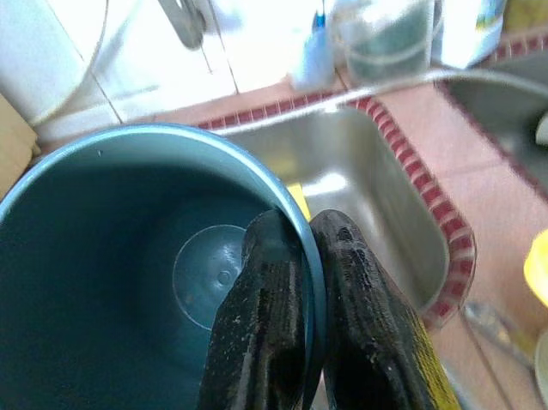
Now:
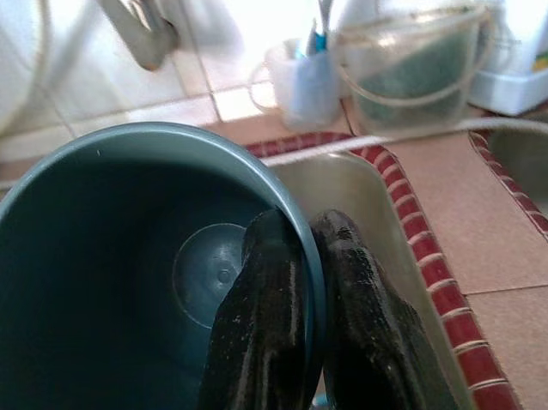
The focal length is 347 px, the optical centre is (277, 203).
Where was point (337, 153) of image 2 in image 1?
[337, 105]
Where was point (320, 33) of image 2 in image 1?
[320, 14]
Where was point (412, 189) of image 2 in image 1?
[395, 122]
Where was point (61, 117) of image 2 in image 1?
[105, 96]
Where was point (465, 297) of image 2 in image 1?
[435, 178]
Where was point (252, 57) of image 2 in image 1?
[263, 36]
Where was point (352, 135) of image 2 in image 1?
[347, 91]
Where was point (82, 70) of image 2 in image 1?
[126, 54]
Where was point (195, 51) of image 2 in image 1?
[218, 33]
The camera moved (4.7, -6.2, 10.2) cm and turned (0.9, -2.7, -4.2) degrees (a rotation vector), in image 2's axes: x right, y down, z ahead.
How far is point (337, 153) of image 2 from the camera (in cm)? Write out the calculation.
Match in image 1: (337, 105)
Lens distortion: small
With the camera's turn undone = (337, 105) rotated by (-0.9, 2.7, 4.2) degrees = (361, 115)
Shift in y = 115 - 153 = -38 px
Pixels from centre = 115 - 203 = -88 px
Depth = (focal length · move down - pixels from centre · move ahead) / shift = (347 · (-6.2) - (-88) · 10.2) / (-38) = (-2151.4 - (-897.6)) / (-38) = -1253.8 / (-38) = 33.0 cm
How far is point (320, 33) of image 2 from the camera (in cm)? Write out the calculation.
Match in image 1: (320, 14)
Lens distortion: small
With the camera's turn undone = (320, 14) rotated by (-0.9, 2.7, 4.2) degrees = (350, 24)
Shift in x = 350 - 320 = 30 px
Pixels from centre = 350 - 277 = 73 px
Depth = (focal length · move right - pixels from centre · move ahead) / shift = (347 · 4.7 - 73 · 10.2) / 30 = (1630.9 - 744.6) / 30 = 886.3 / 30 = 29.5 cm
